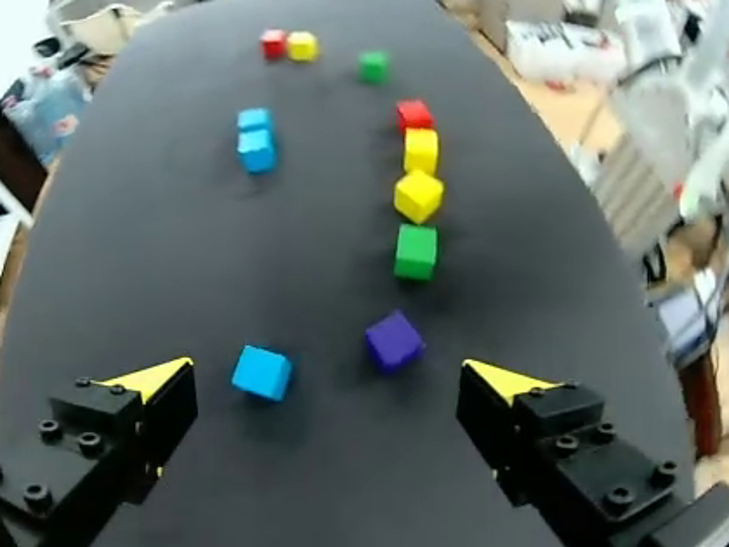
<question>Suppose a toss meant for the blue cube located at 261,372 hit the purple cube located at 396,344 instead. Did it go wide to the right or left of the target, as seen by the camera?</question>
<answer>right</answer>
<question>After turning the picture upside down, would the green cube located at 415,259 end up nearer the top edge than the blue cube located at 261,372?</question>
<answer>no</answer>
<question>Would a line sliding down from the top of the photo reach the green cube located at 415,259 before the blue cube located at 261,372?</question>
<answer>yes</answer>
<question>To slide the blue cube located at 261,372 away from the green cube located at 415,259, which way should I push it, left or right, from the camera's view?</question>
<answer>left</answer>
